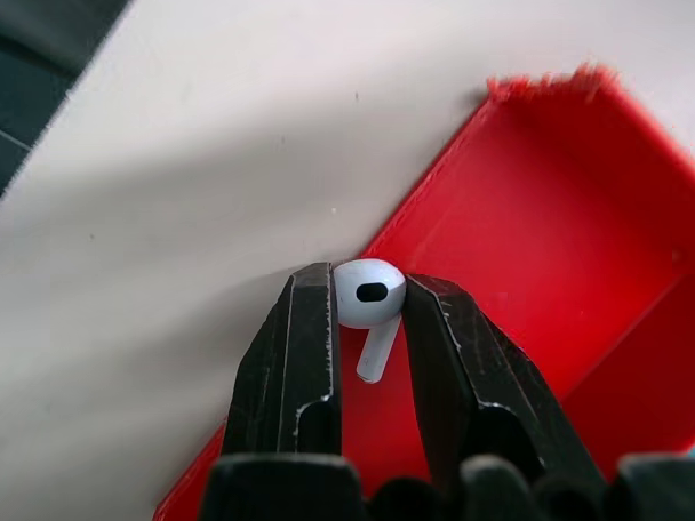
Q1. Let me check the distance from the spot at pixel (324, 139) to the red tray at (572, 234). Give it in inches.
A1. roughly 2.5 inches

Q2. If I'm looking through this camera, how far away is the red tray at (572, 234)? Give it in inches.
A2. The camera is 4.2 inches from the red tray at (572, 234).

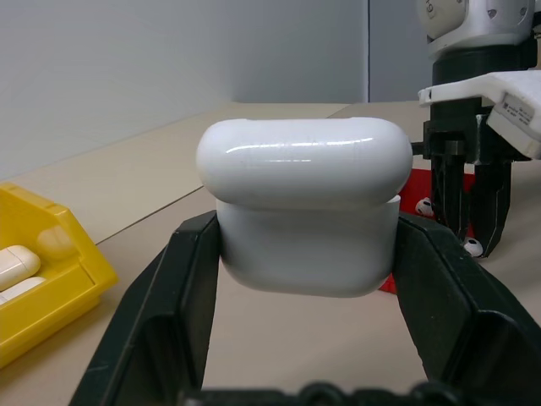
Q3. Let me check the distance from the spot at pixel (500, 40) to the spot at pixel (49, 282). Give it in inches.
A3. roughly 12.0 inches

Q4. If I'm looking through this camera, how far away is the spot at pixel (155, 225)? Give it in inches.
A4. The camera is 13.7 inches from the spot at pixel (155, 225).

